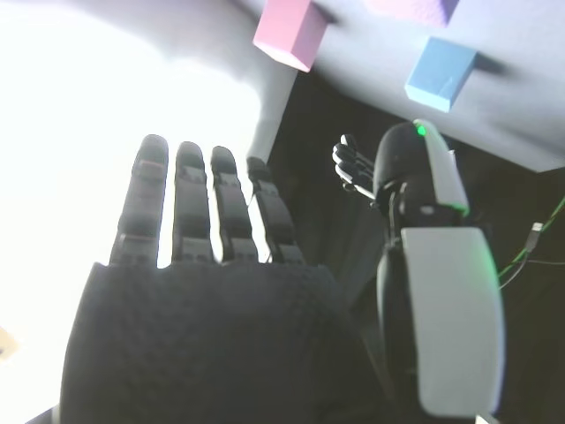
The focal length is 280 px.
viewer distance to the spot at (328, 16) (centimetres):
33.3
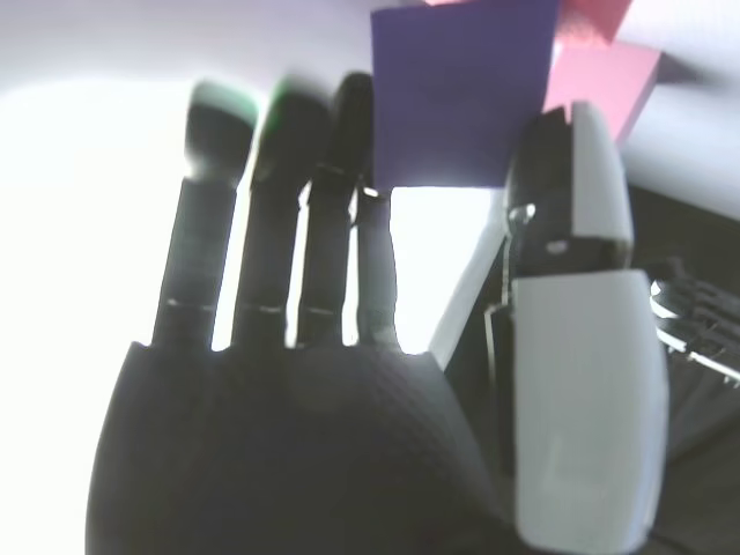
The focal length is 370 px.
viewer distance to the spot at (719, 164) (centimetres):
36.8
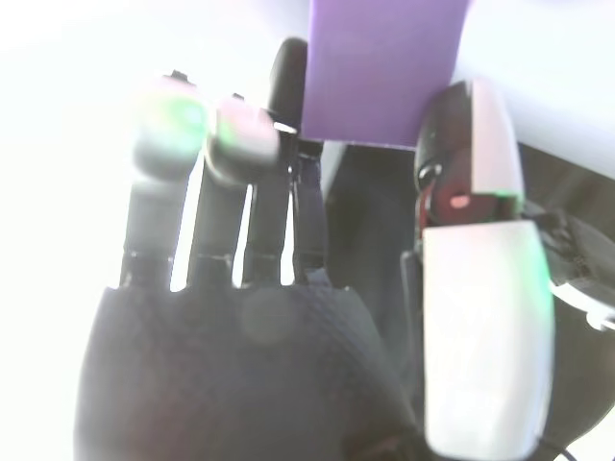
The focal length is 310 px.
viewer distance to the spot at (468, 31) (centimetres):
27.7
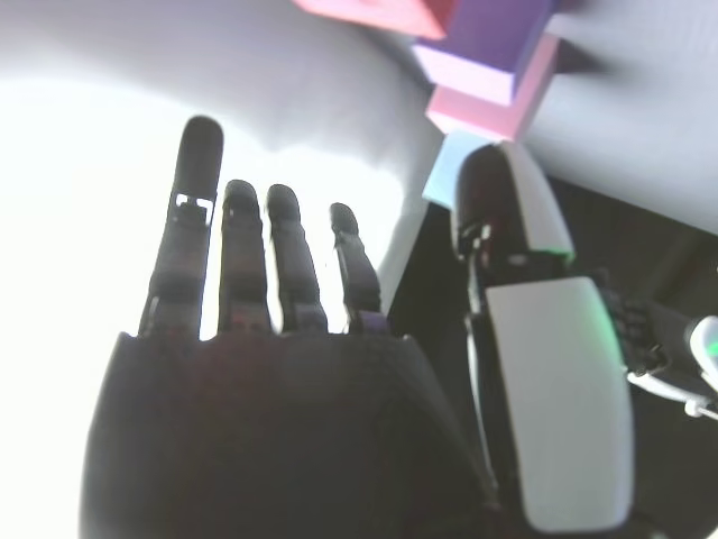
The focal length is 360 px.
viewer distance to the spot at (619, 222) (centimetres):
65.0
